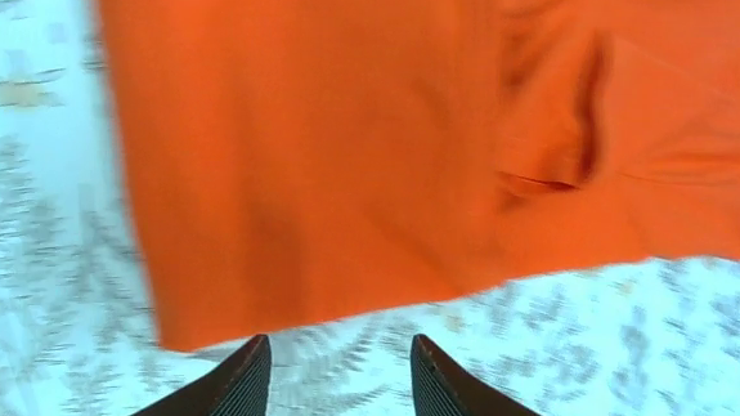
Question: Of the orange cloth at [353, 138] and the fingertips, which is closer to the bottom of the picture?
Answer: the fingertips

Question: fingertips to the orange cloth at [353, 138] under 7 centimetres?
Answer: no

